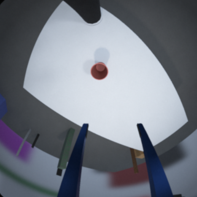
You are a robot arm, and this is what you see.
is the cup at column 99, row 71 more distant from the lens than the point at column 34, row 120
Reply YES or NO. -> NO.
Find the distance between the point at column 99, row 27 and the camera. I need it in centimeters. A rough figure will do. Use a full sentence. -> In this image, the depth of the point at column 99, row 27 is roughly 32 centimeters.
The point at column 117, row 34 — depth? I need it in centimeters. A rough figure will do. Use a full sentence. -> In this image, the depth of the point at column 117, row 34 is roughly 33 centimeters.
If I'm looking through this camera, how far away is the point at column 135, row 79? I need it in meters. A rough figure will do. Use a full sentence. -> From the lens, the point at column 135, row 79 is about 0.44 meters away.
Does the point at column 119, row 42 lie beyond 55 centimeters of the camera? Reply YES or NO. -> NO.
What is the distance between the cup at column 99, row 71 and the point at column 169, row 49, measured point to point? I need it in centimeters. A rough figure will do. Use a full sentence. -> The 3D distance between the cup at column 99, row 71 and the point at column 169, row 49 comes to 125 centimeters.
